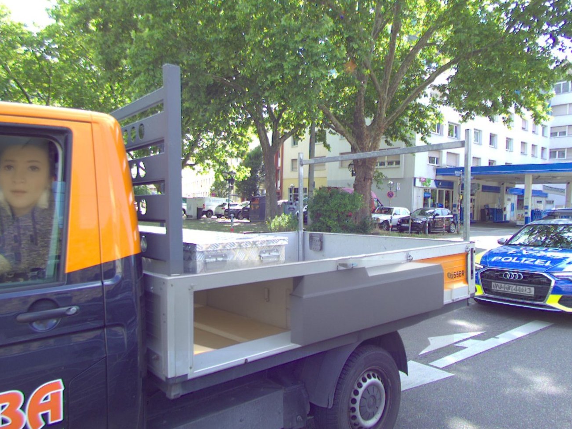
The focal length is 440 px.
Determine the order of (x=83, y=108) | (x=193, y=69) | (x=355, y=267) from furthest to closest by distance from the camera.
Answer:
(x=355, y=267), (x=83, y=108), (x=193, y=69)

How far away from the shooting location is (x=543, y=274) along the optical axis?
6348 mm

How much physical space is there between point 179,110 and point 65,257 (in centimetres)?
160

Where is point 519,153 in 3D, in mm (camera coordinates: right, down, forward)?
(27356, -6899, 52109)

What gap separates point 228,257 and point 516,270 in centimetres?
455

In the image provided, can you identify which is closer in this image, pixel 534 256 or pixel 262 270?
pixel 262 270

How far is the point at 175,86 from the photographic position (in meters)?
1.79

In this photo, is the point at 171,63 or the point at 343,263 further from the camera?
the point at 343,263

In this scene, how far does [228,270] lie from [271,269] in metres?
0.53

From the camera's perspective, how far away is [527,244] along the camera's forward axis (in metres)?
7.40

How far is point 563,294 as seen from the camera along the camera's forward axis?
6.05m

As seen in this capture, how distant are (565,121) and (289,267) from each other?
65.1 meters

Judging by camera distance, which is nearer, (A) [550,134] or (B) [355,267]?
(B) [355,267]

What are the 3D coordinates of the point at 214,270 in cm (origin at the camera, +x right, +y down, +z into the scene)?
(-68, 51, 414)

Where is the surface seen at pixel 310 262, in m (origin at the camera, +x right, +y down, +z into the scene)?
(0.26, 0.51, 4.85)

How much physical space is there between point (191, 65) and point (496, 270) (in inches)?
249

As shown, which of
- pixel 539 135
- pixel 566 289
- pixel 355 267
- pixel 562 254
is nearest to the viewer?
pixel 355 267

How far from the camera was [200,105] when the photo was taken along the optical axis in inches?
67.8

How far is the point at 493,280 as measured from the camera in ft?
21.7

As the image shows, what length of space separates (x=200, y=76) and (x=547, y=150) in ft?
219

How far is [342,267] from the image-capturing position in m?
4.49

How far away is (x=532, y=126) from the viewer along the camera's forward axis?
2129 inches

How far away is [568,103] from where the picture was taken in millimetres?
57495
